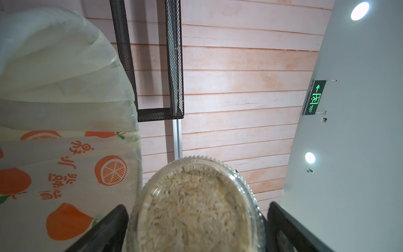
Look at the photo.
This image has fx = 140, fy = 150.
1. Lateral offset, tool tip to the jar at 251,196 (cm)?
right: 3.0 centimetres
